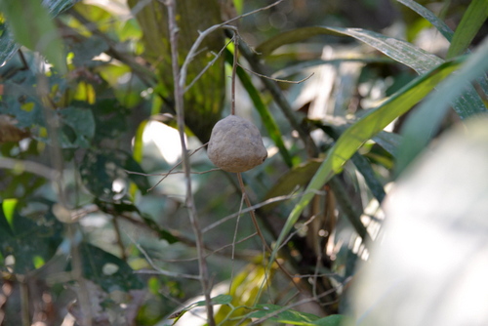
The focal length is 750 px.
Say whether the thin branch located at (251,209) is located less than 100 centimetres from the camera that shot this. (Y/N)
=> Y.
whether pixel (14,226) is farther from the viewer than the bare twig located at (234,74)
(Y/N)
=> Y.
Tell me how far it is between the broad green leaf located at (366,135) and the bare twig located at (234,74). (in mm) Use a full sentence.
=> The estimated distance from the bare twig located at (234,74) to the broad green leaf located at (366,135) is 92 millimetres.
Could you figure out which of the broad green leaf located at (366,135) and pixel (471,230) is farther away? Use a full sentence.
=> Between the broad green leaf located at (366,135) and pixel (471,230), the object deeper in the scene is the broad green leaf located at (366,135).
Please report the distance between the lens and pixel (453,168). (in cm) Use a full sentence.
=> The estimated depth of pixel (453,168) from the camera is 31.0 centimetres.
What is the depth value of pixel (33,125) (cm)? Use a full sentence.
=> The distance between the lens and pixel (33,125) is 58.5 centimetres.
